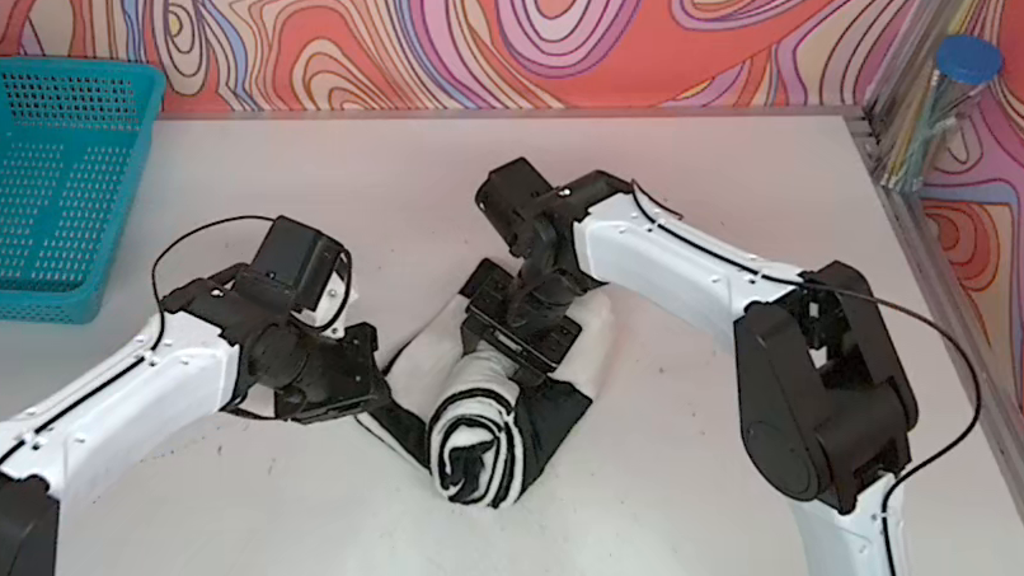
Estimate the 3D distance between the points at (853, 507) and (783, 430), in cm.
7.7
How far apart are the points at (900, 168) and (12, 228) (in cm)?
108.8
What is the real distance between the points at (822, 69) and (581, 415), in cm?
61.3
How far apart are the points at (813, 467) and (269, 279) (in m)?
0.387
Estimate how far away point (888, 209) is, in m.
1.152
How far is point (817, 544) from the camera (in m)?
0.609
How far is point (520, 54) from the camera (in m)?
1.203
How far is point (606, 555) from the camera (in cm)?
87.2
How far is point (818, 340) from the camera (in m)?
0.612
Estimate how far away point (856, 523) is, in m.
0.585
